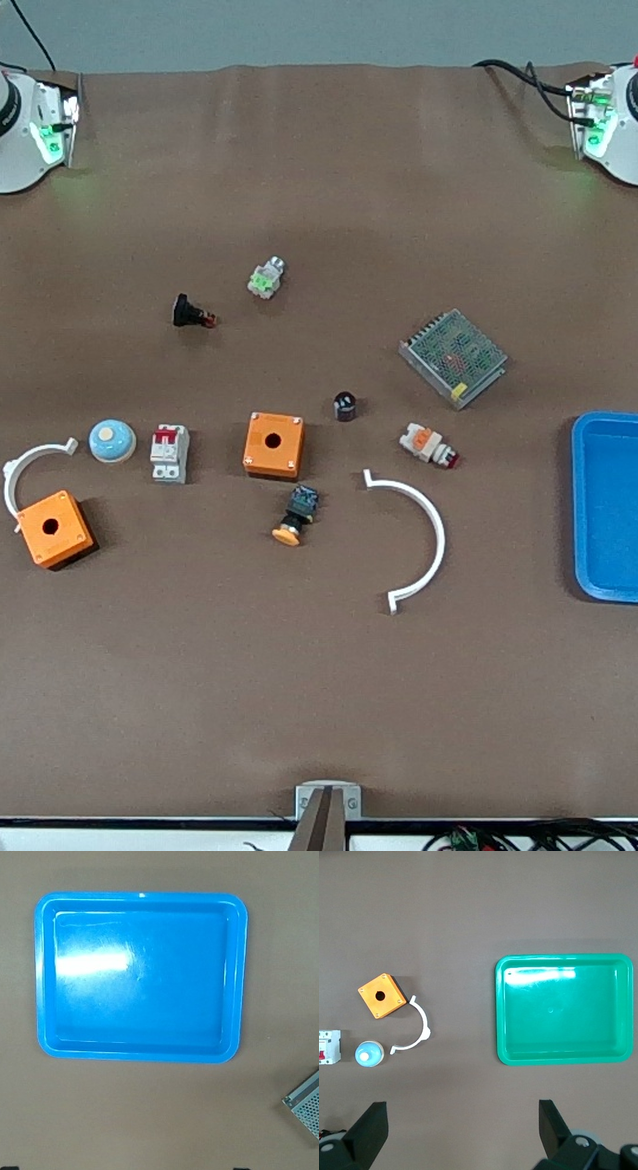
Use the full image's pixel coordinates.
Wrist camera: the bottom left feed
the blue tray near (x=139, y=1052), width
Around 334 mm.
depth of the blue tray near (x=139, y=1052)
Around 605 mm.
